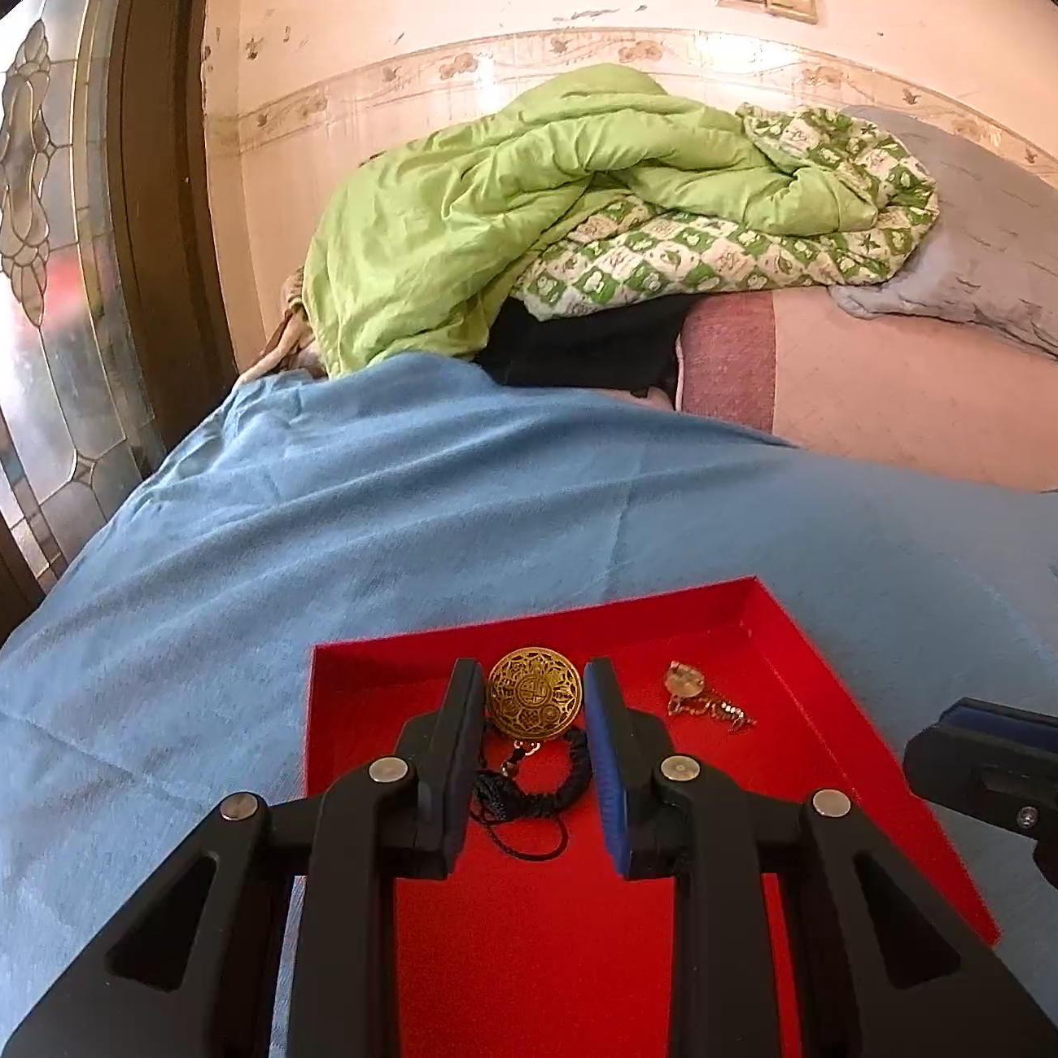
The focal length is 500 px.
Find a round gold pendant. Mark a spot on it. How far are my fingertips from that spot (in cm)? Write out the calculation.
Where the fingertips would meet: at (534, 674), depth ≈ 13.1 cm
Round gold pendant: at (536, 692), depth ≈ 11.9 cm
Ahead = object depth - fingertip depth = 11.9 - 13.1 = -1.2 cm
Right of the fingertips ≈ 0.1 cm
Down from the fingertips ≈ 0.2 cm
Straight-line distance = √(ahead² + right² + down²) = √((-1.2)² + 0.1² + 0.2²) = 1.2 cm
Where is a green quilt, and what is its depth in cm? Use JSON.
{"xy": [545, 196], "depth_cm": 48.8}
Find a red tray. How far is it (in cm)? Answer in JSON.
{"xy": [518, 956], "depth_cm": 13.6}
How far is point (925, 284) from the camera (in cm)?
39.4
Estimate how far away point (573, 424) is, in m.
0.450
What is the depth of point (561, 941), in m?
0.141
